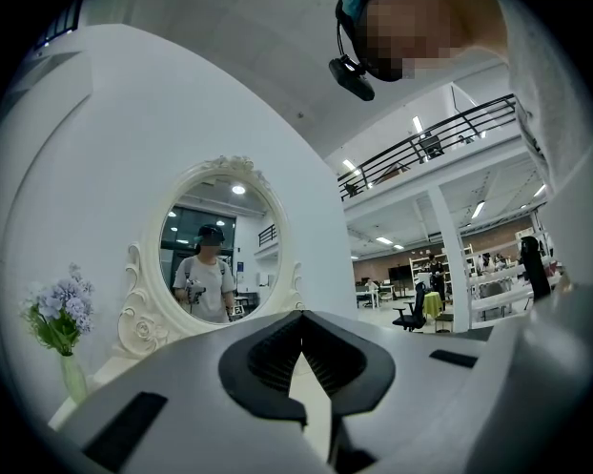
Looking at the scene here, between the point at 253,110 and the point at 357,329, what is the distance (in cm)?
117.4

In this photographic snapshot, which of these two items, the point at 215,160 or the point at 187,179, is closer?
the point at 187,179

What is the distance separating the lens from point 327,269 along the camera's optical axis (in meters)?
0.815

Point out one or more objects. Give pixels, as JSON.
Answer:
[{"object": "oval mirror", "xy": [216, 246]}]

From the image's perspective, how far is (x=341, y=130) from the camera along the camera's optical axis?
3628 millimetres

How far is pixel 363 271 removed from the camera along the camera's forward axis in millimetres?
7021

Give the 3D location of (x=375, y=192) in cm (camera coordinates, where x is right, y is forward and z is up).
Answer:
(179.8, 296.7, 103.2)

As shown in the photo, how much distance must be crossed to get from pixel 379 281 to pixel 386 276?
49.5cm

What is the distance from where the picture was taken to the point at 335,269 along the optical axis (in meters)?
0.877

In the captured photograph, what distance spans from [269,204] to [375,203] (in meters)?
3.147

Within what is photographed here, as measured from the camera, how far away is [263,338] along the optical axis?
6.9 centimetres

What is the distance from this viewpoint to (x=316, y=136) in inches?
154.73

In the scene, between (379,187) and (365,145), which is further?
(365,145)

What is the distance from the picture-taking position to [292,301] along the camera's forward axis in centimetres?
55.9

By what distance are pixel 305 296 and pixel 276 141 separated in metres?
0.914

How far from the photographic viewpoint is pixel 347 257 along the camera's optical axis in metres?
1.055

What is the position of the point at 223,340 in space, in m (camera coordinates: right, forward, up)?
(-0.040, 0.063, -0.056)

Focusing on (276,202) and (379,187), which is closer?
(276,202)
